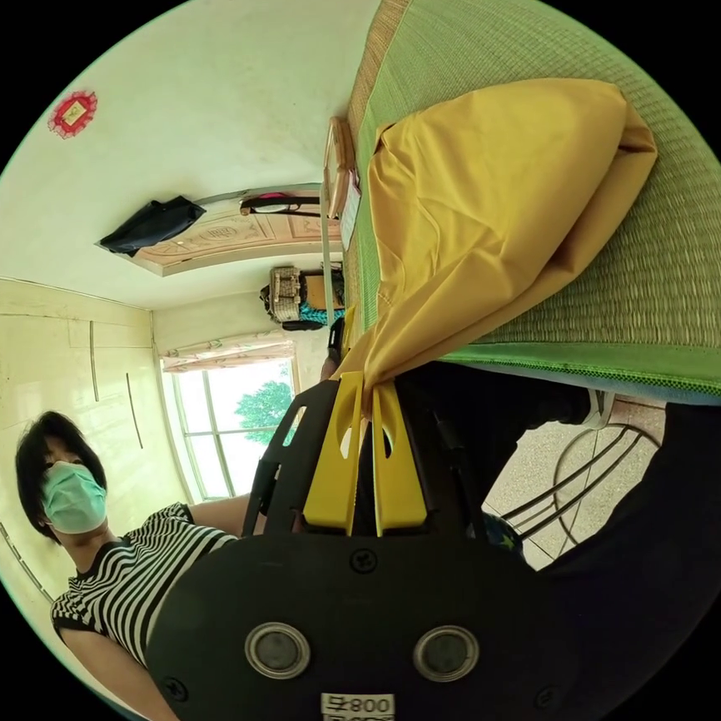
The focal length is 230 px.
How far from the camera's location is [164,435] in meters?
2.463

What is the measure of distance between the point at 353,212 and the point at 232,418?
3016mm

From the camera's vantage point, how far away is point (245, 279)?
2189 millimetres

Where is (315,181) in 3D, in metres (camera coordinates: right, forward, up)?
(-0.233, 1.001, 0.917)

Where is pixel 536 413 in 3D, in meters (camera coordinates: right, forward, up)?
(0.284, 0.306, -0.079)

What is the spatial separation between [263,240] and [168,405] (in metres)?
2.606

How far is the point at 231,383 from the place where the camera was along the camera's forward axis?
2.764 metres

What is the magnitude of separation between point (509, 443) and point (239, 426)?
128.70 inches

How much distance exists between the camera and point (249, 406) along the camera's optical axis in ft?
9.272

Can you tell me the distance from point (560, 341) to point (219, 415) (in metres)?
3.475

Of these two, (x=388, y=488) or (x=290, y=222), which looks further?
(x=290, y=222)

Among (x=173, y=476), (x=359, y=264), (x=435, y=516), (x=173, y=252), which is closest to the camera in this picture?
(x=435, y=516)

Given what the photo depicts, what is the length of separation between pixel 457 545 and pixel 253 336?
2854mm

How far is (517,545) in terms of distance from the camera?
0.544 ft

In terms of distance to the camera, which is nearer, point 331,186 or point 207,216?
point 331,186

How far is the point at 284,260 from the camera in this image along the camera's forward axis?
1.901 metres

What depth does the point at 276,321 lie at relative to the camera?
2.267 metres

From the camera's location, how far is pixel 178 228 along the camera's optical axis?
0.917m

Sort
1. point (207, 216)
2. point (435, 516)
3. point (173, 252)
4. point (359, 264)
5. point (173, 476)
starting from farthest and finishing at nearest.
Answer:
point (173, 476)
point (173, 252)
point (207, 216)
point (359, 264)
point (435, 516)

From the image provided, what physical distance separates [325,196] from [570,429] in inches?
47.97

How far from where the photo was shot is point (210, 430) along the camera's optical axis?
282.6 cm

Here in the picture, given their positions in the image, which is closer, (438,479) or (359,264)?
(438,479)

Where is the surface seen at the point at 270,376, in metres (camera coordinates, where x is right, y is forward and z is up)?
(-1.114, 2.788, -0.189)
